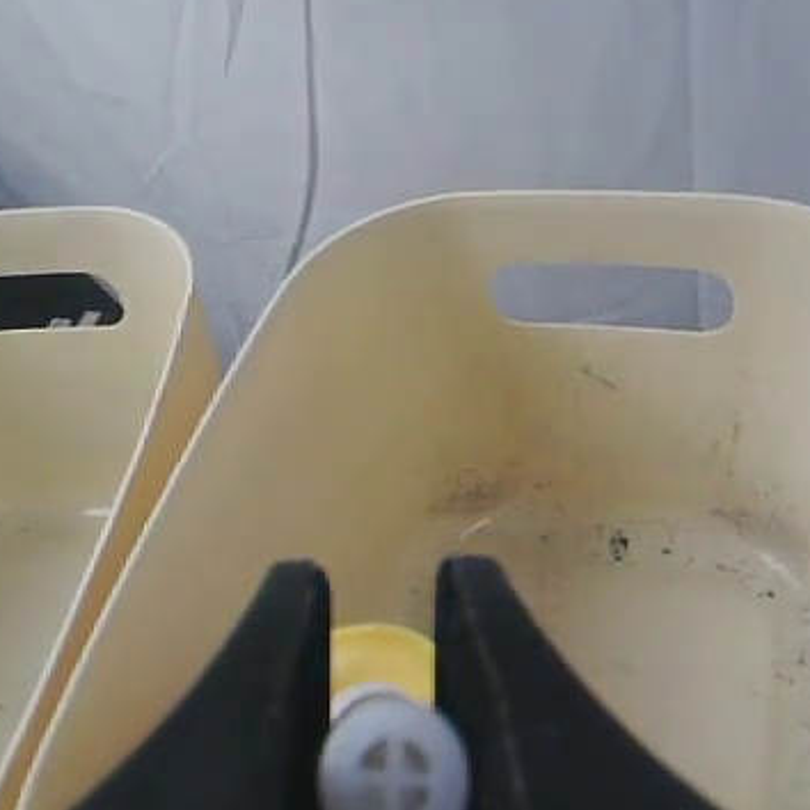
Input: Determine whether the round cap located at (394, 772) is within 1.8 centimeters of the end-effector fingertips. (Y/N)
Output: N
